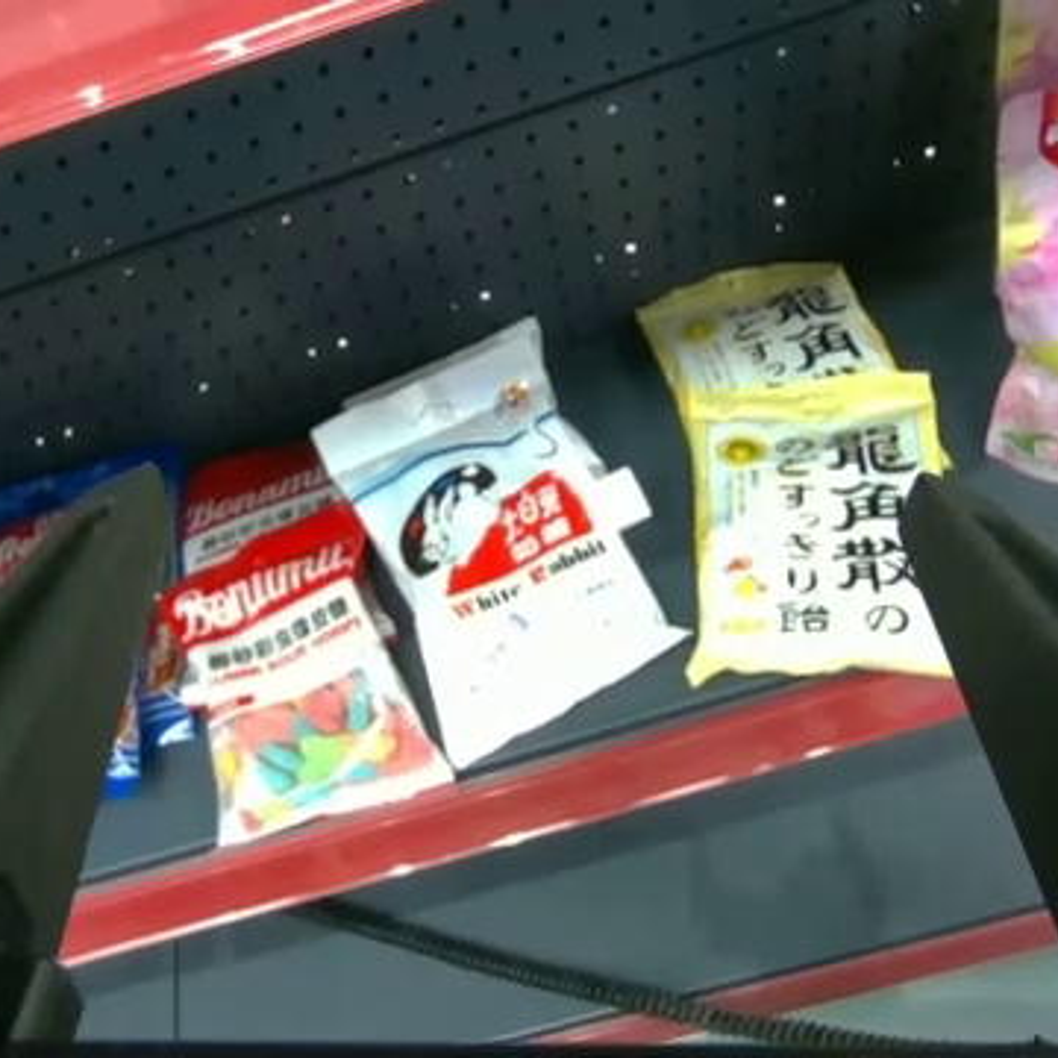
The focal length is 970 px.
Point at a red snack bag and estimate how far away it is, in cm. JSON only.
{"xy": [324, 750], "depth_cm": 49.9}
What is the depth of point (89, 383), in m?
0.601
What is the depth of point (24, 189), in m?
0.510
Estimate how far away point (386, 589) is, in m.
0.545
